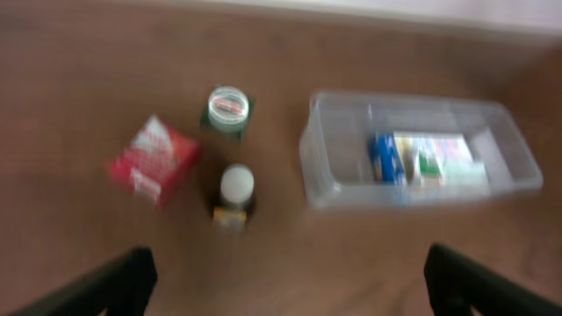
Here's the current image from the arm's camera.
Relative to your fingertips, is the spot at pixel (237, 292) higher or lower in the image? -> In the image, the spot at pixel (237, 292) appears lower than the fingertips.
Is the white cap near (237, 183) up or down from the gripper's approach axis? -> Shift down.
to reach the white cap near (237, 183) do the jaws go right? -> no
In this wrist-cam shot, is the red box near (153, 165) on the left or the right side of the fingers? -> The answer is left.
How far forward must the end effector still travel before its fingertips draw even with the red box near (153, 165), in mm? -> Approx. 221 mm.
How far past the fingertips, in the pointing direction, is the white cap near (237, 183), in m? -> Estimated 0.157 m.
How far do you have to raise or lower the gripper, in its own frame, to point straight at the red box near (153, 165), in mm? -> Go 80 mm down.
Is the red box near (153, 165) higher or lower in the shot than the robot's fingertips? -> The red box near (153, 165) is higher in the shot.
